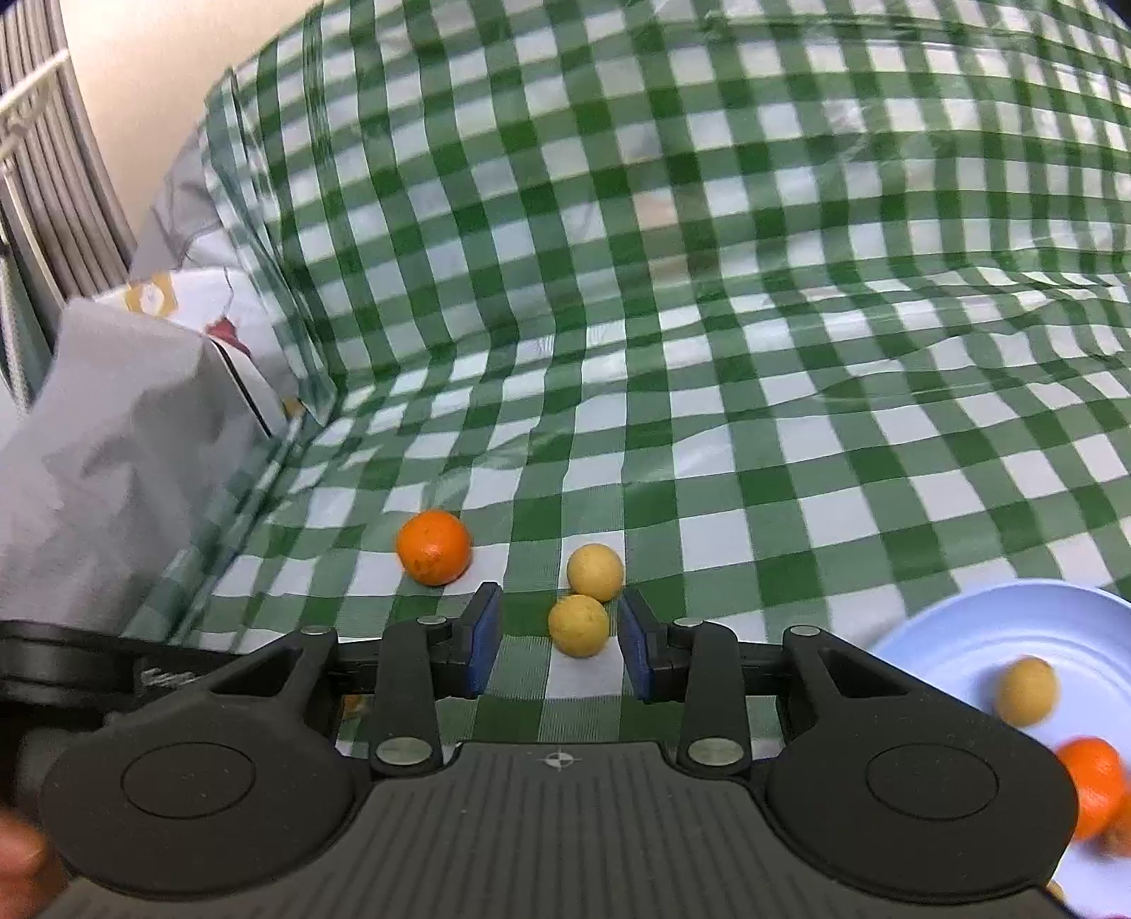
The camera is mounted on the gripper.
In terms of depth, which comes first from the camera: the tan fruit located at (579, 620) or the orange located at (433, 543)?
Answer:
the tan fruit
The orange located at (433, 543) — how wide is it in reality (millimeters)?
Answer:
38 mm
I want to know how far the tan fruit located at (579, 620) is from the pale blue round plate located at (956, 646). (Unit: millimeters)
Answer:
157 mm
